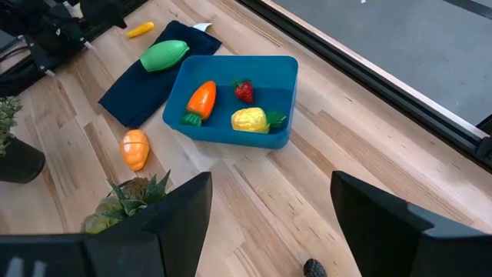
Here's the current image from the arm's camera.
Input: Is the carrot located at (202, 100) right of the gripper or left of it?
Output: Left
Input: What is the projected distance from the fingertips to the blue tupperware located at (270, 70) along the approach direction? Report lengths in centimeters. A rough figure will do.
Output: Approximately 30 cm
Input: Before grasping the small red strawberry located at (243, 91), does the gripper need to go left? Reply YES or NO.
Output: YES
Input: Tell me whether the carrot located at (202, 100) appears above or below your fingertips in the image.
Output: Above
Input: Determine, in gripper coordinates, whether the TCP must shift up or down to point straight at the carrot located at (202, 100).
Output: Down
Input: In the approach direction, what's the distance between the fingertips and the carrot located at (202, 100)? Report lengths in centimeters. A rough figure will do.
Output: Approximately 30 cm
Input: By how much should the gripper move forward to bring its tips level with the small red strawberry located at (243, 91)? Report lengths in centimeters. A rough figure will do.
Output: Approximately 30 cm
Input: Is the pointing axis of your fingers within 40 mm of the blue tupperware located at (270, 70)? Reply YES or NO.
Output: YES
